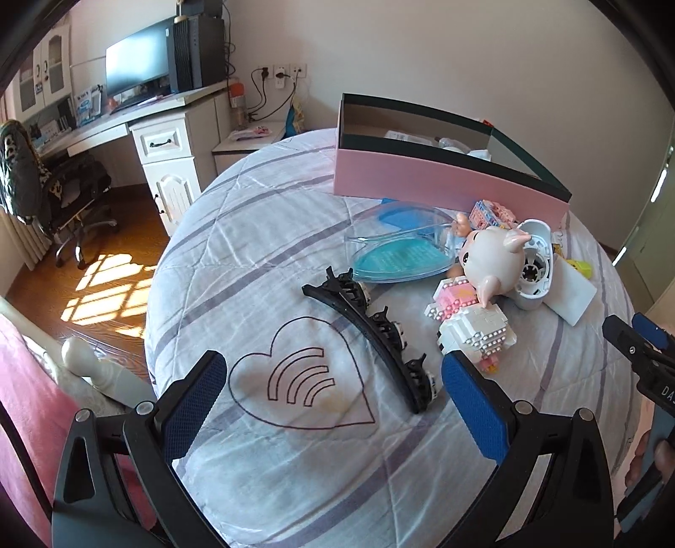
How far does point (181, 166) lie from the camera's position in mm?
874

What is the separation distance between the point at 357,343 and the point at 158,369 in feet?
0.37

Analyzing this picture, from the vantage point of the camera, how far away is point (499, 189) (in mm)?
209

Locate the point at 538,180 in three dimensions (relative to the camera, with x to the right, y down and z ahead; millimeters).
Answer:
(218, -102, 195)

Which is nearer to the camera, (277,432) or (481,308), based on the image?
(277,432)

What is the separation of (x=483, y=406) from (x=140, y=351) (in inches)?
43.85

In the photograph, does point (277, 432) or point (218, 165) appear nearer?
point (277, 432)

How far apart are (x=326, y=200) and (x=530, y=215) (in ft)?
0.75

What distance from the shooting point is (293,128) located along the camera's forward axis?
109.0 cm

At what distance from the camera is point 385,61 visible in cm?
94.5

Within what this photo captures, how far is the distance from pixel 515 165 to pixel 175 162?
1.13 m

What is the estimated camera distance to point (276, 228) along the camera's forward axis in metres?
0.19

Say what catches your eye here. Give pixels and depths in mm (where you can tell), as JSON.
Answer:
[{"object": "long black hair clip", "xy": [371, 337], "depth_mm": 124}, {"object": "white holder", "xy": [546, 253], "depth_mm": 129}, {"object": "monitor", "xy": [139, 76]}, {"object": "clear blue heart-shaped case", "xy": [396, 253]}, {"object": "office chair", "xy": [50, 185]}, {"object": "wooden floor", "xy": [97, 273]}]

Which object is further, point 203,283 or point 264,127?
point 264,127

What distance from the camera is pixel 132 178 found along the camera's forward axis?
147.2cm

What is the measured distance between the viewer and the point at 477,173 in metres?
0.20

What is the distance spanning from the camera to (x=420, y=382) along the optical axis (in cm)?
11.1

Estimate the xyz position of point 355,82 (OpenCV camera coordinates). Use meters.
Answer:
(0.120, -0.998, 1.049)
